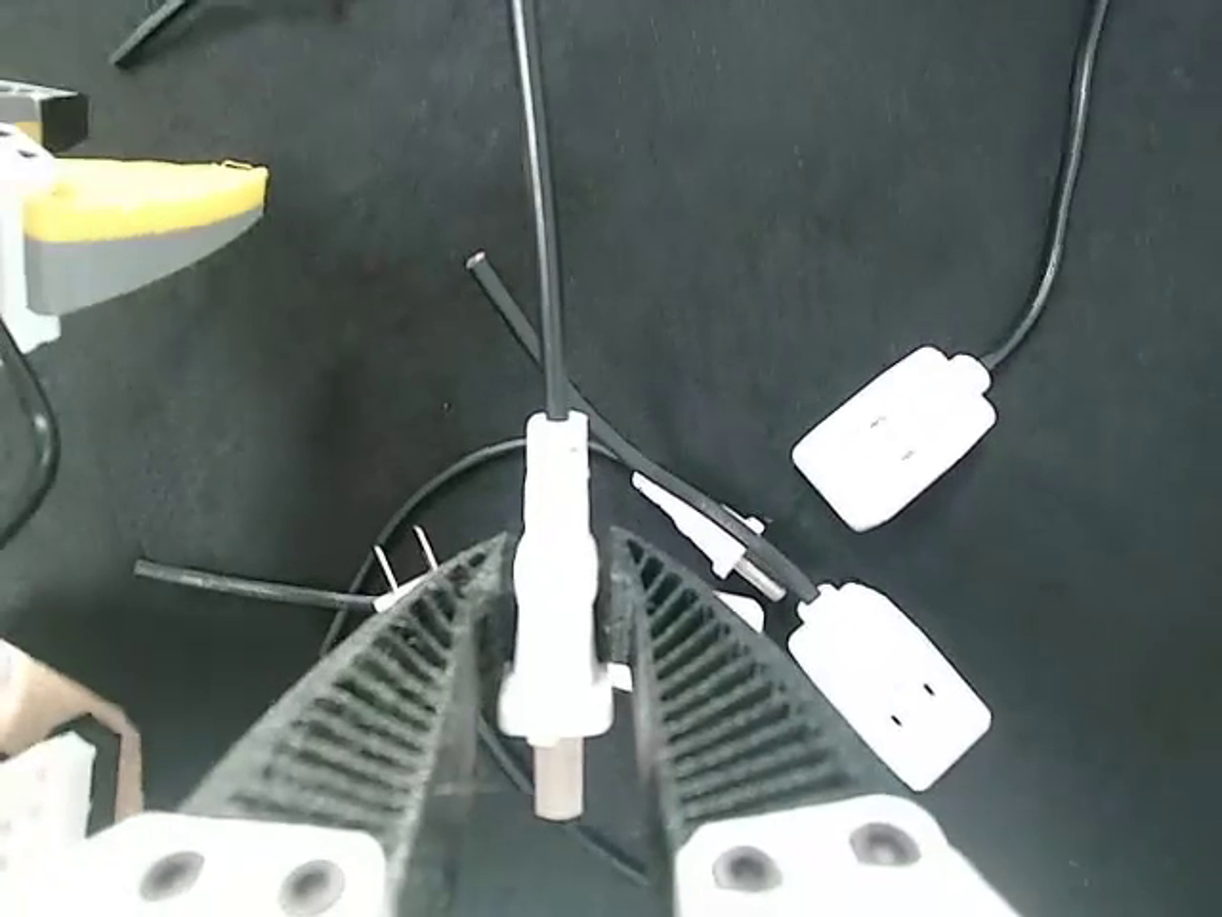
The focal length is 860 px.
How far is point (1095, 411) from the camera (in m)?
0.257
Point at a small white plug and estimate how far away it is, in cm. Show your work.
Pixel: (558, 702)
Endpoints: (555, 421), (555, 818)
Span in pixels = 818 - 421 = 397 px
True span ≈ 5.9 cm
Distance from the camera = focal length × true span / span in pixels = 860 × 5.9 / 397 = 12.8 cm
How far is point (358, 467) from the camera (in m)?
0.261
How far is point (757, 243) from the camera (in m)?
0.264
